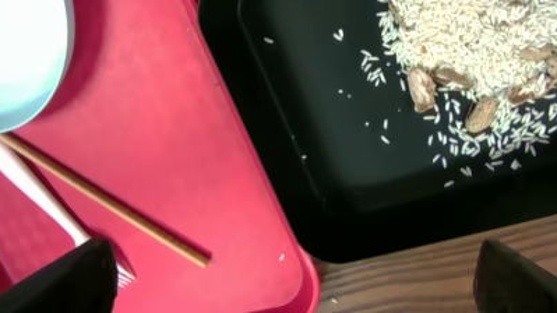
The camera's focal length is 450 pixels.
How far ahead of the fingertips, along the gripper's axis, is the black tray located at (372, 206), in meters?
0.173
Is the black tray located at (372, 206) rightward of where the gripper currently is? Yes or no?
yes
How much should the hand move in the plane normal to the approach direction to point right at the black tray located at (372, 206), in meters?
0.051 right, 0.122 down
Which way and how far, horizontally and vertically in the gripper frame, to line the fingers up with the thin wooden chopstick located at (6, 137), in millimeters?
225 left, 104 down
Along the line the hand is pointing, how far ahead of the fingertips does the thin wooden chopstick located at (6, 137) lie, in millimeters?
230
